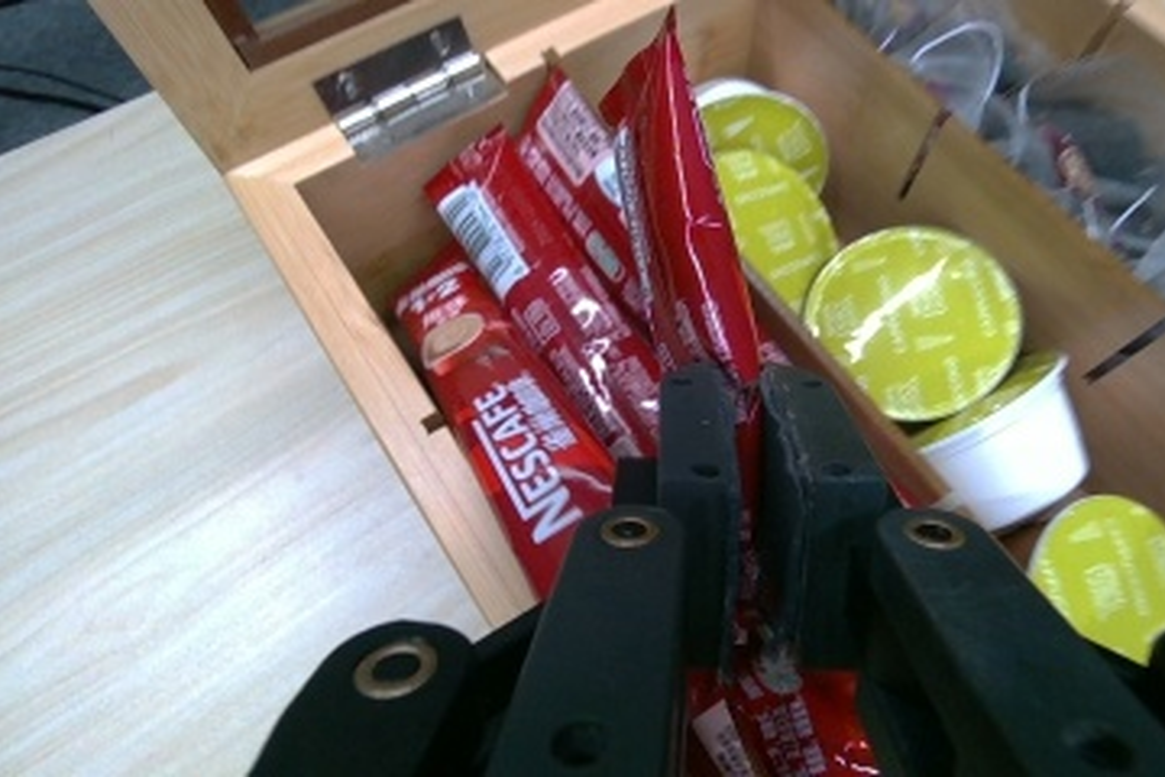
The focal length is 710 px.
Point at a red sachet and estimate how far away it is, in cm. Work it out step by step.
Location: (499, 218)
Endpoints: (523, 326), (593, 279)
Size in pixels = sqrt((593 - 523)**2 + (326 - 279)**2) = 84 px
Real size ~ 1.9 cm
Depth = focal length * real size / size in pixels = 710 * 1.9 / 84 = 16.1 cm
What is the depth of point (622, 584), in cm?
6.4
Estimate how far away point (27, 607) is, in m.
0.187
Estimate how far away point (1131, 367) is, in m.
0.166
